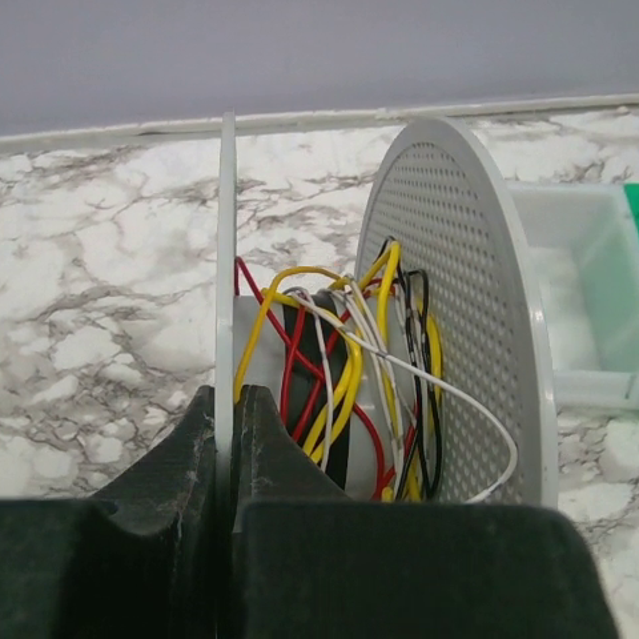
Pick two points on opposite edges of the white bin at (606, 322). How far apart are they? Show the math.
Physical size ≈ 18.4 cm
Edges: (572, 185), (621, 406)
Apparent size = √((621 - 572)² + (406 - 185)²) = 226 px
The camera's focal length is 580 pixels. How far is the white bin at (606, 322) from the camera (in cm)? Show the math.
Depth = focal length × physical size / apparent size = 580 × 18.4 / 226 = 47.2 cm
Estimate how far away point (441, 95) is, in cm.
65.0
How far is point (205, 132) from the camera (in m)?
0.64
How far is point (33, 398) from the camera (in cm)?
48.4
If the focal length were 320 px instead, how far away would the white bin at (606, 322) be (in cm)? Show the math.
Depth = focal length × physical size / apparent size = 320 × 18.4 / 226 = 26.1 cm
